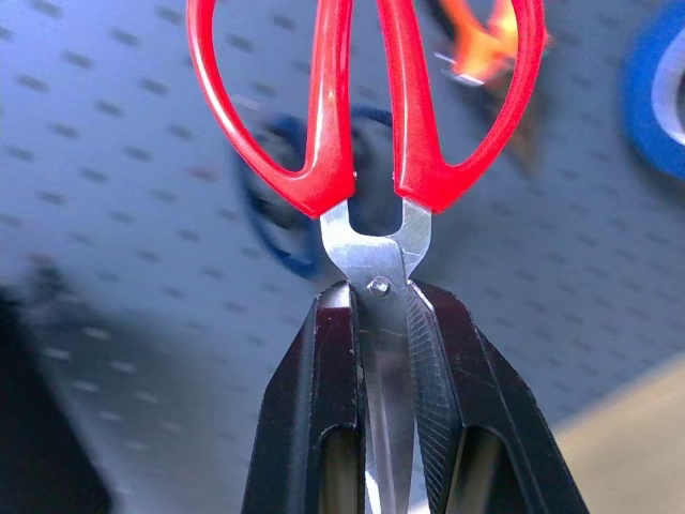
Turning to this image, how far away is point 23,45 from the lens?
0.216 meters

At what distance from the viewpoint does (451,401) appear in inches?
2.52

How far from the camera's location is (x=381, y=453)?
0.098 m

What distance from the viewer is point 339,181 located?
96mm

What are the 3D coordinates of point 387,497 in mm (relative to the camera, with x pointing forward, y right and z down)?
(99, 12, 57)

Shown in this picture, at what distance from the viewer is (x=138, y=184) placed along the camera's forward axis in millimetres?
243

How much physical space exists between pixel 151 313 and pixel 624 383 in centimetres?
35.2

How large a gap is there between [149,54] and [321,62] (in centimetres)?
17.7

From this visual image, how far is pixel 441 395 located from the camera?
6.7cm

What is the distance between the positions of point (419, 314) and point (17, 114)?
9.84 inches

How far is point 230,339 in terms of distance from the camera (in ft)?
0.906

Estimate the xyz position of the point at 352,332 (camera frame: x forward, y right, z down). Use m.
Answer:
(0.076, 0.002, 0.013)

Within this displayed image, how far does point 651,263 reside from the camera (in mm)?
308

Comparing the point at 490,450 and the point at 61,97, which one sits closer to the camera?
the point at 490,450

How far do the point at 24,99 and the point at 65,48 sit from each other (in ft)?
0.116

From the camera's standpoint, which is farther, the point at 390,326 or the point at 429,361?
the point at 390,326

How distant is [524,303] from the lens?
0.982 feet

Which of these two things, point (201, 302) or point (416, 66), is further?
point (201, 302)

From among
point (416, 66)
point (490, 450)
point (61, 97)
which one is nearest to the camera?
point (490, 450)

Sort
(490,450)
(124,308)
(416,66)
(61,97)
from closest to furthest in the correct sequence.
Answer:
(490,450), (416,66), (61,97), (124,308)

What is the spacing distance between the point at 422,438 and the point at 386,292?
3.3cm

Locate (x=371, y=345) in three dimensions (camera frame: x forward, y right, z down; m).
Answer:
(0.098, 0.008, 0.020)

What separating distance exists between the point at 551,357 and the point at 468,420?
11.85 inches
